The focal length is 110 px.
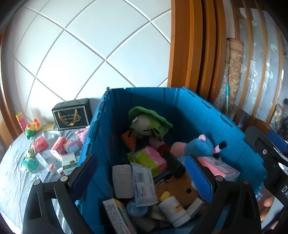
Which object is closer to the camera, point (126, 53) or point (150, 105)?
point (150, 105)

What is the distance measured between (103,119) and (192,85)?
2.166 ft

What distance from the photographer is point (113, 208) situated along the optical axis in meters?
0.130

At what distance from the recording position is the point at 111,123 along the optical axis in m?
0.397

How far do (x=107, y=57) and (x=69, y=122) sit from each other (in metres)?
0.503

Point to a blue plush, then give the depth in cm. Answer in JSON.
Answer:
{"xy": [200, 146], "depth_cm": 30.3}

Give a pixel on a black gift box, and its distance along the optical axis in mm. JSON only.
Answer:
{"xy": [72, 113], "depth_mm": 617}

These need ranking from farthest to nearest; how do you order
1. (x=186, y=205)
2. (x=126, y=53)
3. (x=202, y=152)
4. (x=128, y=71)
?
(x=128, y=71) > (x=126, y=53) > (x=202, y=152) > (x=186, y=205)

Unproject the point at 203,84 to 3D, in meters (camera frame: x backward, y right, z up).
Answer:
(-0.704, 0.464, 0.283)

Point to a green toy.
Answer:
(30, 160)

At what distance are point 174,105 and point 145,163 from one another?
0.379m

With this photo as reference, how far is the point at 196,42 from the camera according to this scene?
51.3 cm

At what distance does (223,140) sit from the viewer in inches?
11.10

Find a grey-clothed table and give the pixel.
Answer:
[16, 180]

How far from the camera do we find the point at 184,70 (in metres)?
0.655

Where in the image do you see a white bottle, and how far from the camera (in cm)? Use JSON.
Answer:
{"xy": [173, 207], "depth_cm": 18.4}

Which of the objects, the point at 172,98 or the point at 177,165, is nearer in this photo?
the point at 177,165

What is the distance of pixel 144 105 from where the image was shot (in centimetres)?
55.3

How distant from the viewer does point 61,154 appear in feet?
1.431

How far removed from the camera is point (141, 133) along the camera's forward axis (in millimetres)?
440

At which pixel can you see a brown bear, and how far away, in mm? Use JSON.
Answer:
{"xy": [181, 187], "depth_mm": 231}

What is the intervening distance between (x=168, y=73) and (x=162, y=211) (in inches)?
29.61

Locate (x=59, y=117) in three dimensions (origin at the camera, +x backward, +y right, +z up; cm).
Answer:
(-60.3, -56.2, 3.5)
